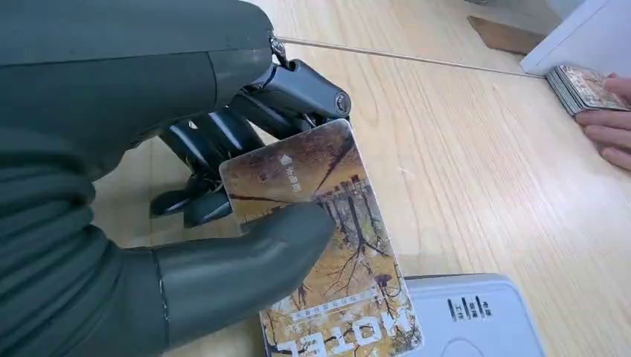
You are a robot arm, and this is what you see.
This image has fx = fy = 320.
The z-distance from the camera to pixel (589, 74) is 376 mm.
